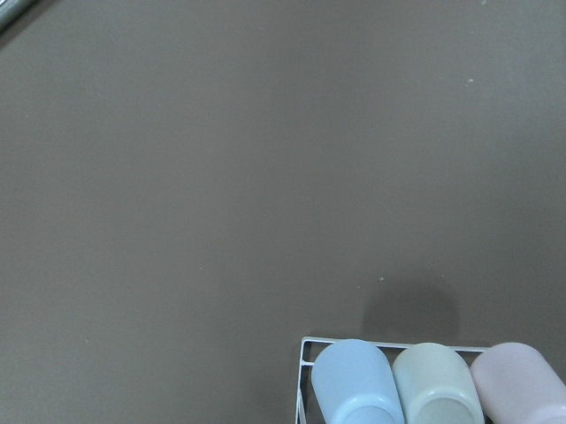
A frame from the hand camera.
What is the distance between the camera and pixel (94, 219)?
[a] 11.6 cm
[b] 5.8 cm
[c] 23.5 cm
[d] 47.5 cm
d

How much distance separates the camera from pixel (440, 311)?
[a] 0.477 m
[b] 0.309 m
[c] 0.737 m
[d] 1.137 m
a

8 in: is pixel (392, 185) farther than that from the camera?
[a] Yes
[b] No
a

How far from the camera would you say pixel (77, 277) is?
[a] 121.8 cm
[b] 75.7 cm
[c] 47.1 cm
c

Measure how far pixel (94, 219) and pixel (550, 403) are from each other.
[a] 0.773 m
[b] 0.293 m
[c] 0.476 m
c

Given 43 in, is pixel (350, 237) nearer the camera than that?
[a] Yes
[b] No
a

